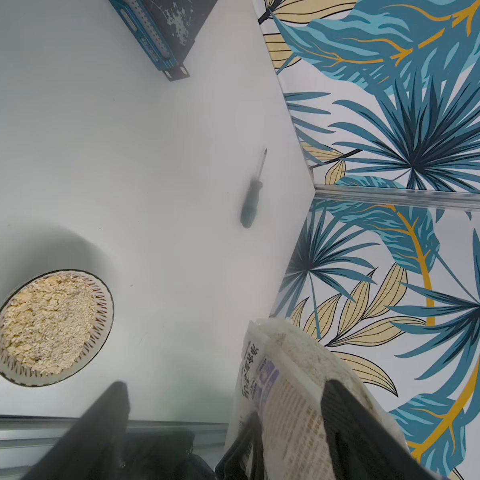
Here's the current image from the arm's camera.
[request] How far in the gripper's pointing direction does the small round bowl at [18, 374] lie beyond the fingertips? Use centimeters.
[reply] Around 11 cm
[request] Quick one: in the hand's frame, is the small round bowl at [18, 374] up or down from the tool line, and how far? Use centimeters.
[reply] 14 cm down
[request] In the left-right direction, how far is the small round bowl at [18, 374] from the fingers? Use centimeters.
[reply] 20 cm left
